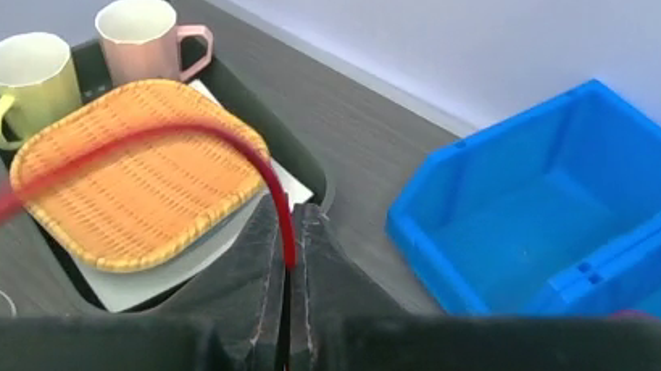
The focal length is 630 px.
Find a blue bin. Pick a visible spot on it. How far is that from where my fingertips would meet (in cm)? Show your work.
Where the fingertips would meet: pixel (288, 217), depth ≈ 14.9 cm
Blue bin: pixel (511, 213), depth ≈ 62.3 cm
Ahead = object depth − fingertip depth = 62.3 − 14.9 = 47.4 cm
Right of the fingertips ≈ 21.1 cm
Down from the fingertips ≈ 5.4 cm
Distance = √(ahead² + right² + down²) = √(47.4² + 21.1² + 5.4²) = 52.2 cm
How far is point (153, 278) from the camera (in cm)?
52.8
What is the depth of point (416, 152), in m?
0.685
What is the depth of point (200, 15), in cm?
87.3
